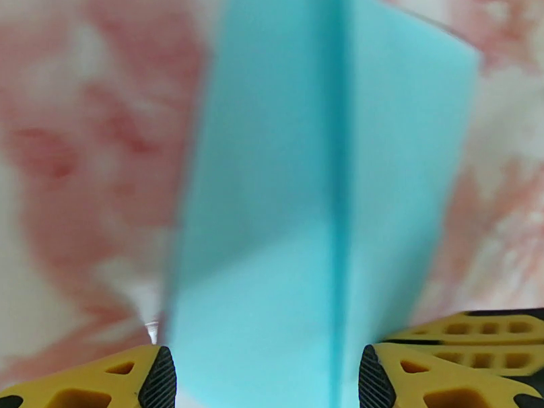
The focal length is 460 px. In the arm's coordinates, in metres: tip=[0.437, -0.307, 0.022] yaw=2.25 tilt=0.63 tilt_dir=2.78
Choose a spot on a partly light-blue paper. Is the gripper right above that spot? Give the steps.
Partly light-blue paper: pixel (338, 108)
Where the gripper would land: (204, 320)
Offset right in the picture ≈ 0.039 m
Offset up in the picture ≈ 0.050 m
Picture right, in the arm's axes = (cos(yaw), sin(yaw)) = (cos(2.25), sin(2.25)) = (-0.628, 0.778)
Picture up, in the arm's axes = (-sin(yaw), cos(yaw)) = (-0.778, -0.628)
Move = offset right · picture right + offset up · picture up = 0.039 · (-0.628, 0.778) + 0.050 · (-0.778, -0.628) = (-0.063, -0.001) m
Goal = tip + move = (0.437, -0.307) + (-0.063, -0.001) = (0.374, -0.308) m
Length of the move = √((-0.063)² + (-0.001)²) = 0.063 m
Lined up (within 0.02 m)? 0.063 ≥ 0.02, so no
